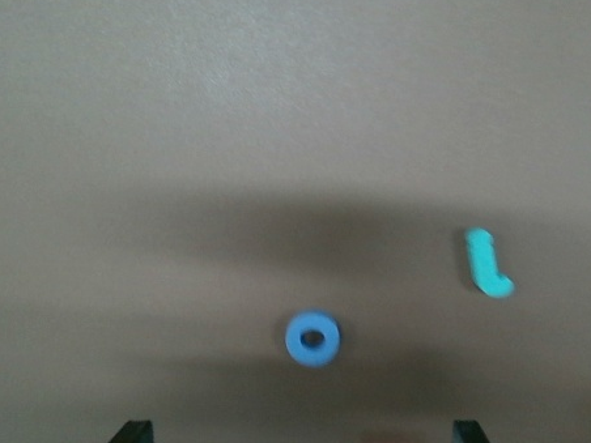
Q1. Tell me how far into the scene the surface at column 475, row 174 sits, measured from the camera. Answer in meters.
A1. It's roughly 0.226 m from the lens.

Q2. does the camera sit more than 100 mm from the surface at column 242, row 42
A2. Yes

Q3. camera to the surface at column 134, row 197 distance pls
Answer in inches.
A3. Roughly 9.1 in.

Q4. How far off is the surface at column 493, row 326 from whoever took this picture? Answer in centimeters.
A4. Around 23.8 cm.

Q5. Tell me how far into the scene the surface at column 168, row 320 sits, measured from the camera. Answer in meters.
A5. The depth is 0.240 m.

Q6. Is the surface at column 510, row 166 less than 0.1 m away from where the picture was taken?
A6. No

